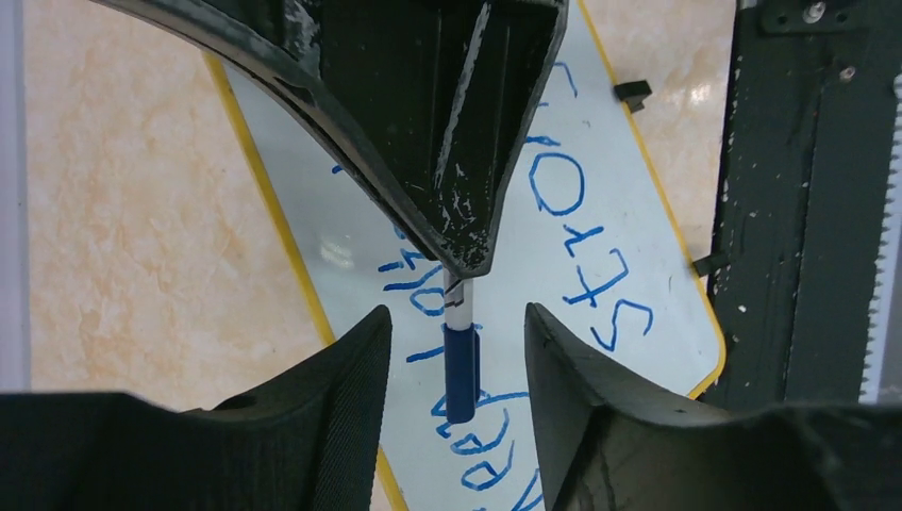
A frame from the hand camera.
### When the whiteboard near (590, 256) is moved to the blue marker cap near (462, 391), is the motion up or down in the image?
down

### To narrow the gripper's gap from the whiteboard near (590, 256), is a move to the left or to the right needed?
right

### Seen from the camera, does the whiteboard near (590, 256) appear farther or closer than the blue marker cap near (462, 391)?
farther

